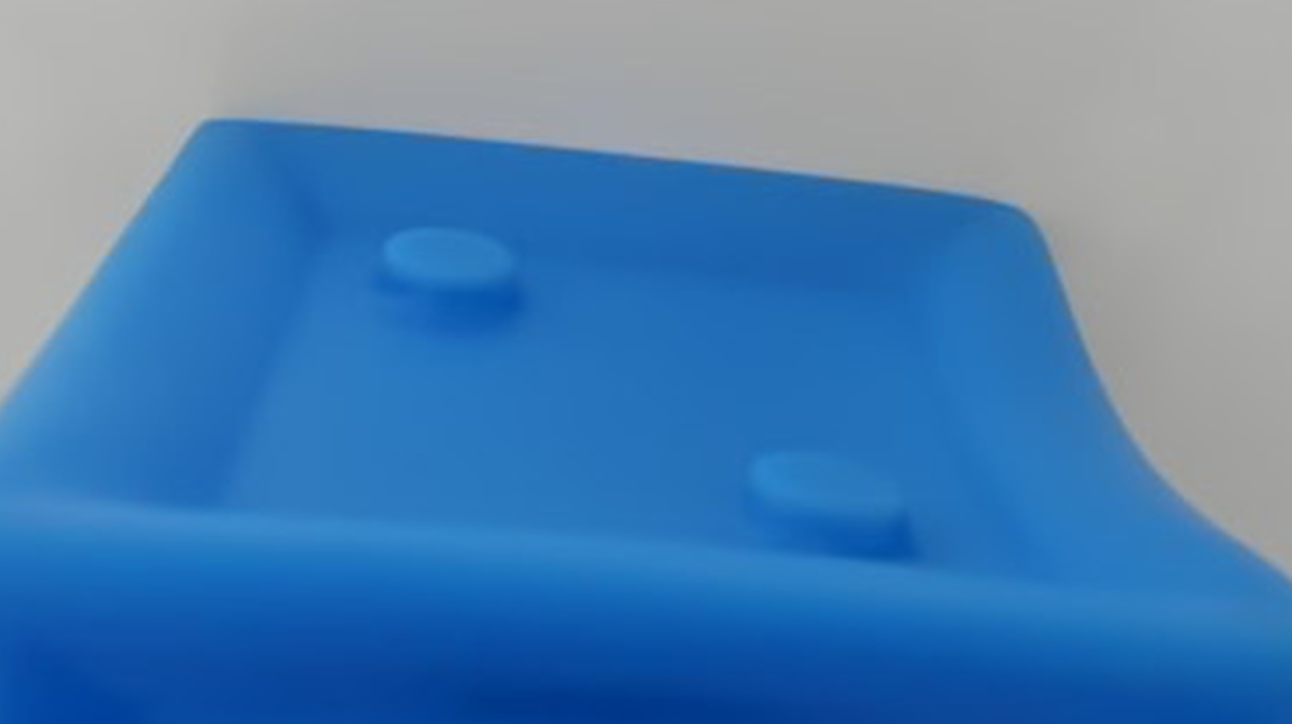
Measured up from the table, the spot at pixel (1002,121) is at 0.0 inches.
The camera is 4.3 inches above the table.
